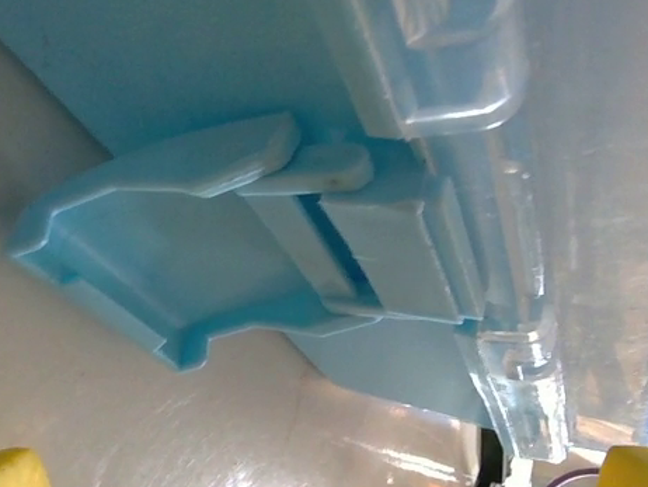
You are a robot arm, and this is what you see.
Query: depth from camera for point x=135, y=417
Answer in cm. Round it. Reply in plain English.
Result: Roughly 12 centimetres from the viewpoint.
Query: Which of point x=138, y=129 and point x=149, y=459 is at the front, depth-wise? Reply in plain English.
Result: Point x=138, y=129, by the look of it.
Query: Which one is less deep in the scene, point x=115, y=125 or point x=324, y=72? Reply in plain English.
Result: Looks like point x=324, y=72.
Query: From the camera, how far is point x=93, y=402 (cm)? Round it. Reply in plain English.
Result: I'd estimate 11 centimetres.
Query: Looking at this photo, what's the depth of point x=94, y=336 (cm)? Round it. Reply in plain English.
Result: The depth is 11 centimetres.
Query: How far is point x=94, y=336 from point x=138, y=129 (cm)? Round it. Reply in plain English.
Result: My estimate is 4 centimetres.
